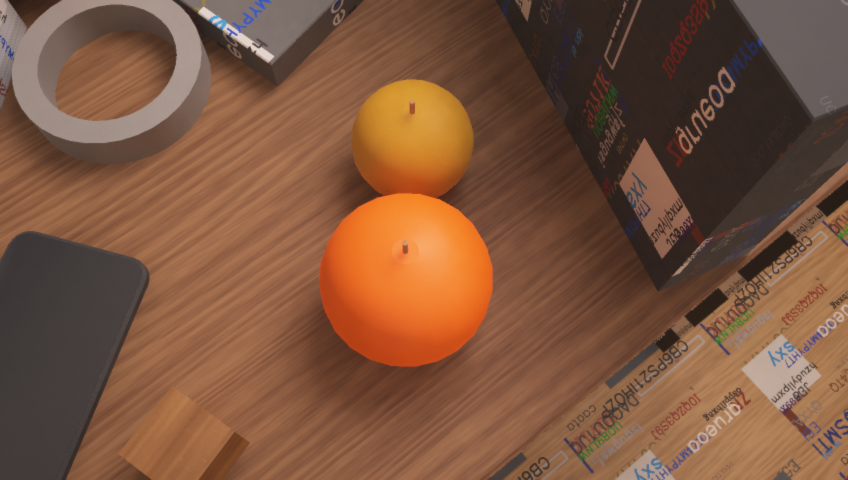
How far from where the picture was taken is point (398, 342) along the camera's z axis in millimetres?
352

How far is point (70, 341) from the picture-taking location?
401 millimetres

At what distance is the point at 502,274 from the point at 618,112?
10.3cm

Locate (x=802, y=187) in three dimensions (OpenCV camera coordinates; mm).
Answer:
(160, -22, 339)

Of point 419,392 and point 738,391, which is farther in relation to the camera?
point 738,391

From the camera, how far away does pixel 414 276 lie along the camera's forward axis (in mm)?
346

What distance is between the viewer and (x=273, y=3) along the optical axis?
0.460 m

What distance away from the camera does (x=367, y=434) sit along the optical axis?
15.51 inches

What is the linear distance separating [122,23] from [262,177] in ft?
0.431

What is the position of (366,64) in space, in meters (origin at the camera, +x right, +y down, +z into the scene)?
(-0.034, -0.103, 0.473)

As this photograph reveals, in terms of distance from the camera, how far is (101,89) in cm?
46.5

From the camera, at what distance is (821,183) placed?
13.68 inches

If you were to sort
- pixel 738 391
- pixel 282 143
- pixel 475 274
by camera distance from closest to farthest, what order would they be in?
1. pixel 475 274
2. pixel 282 143
3. pixel 738 391

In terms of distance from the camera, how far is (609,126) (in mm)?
403

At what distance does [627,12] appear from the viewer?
344mm

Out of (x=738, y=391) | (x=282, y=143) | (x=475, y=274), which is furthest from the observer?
(x=738, y=391)

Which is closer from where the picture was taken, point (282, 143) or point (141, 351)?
point (141, 351)

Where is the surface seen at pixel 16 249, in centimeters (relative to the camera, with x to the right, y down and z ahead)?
(-21.3, 0.5, 41.9)

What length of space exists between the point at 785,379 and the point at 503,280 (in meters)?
0.936

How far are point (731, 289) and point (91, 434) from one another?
758 mm

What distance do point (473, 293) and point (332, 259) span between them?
0.065 metres

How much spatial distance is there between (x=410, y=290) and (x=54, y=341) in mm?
190

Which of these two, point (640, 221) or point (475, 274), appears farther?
point (640, 221)
